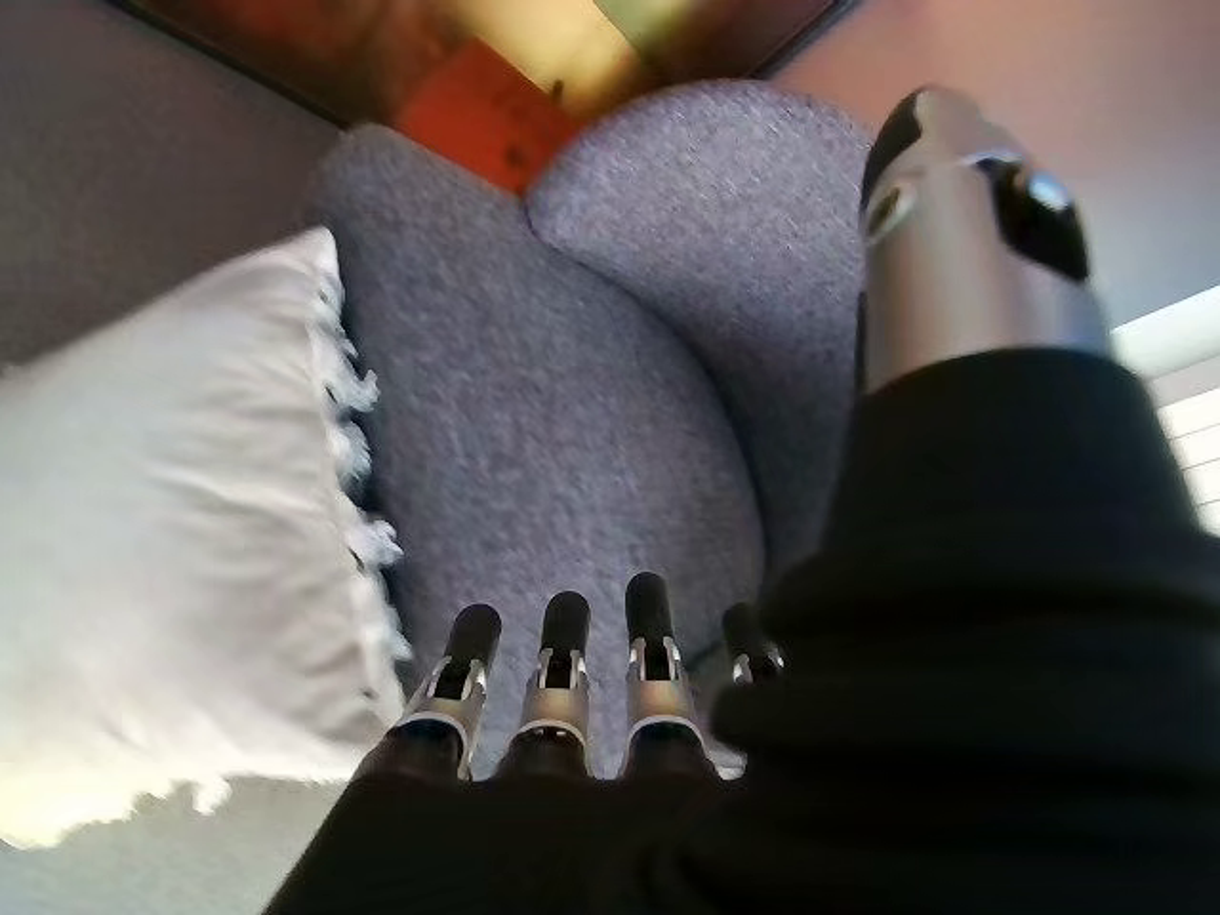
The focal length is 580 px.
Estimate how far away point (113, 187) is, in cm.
70.6
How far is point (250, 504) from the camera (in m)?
0.370
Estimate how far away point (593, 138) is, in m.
0.588
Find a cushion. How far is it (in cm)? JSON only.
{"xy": [201, 639], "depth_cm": 34.0}
